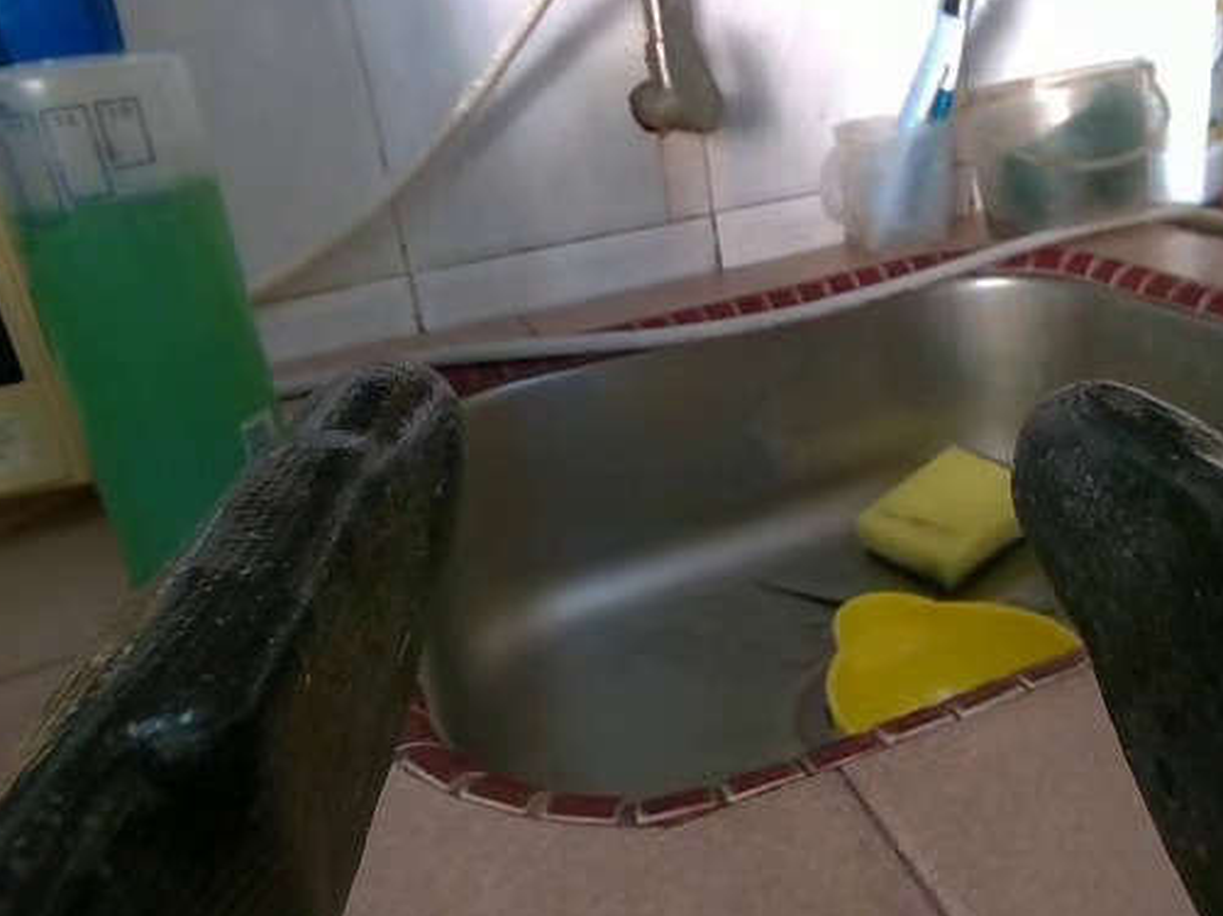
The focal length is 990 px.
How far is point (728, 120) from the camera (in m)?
0.600
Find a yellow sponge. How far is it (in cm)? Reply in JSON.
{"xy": [948, 519], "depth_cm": 55.1}
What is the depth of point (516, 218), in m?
0.569
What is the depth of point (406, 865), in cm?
20.8
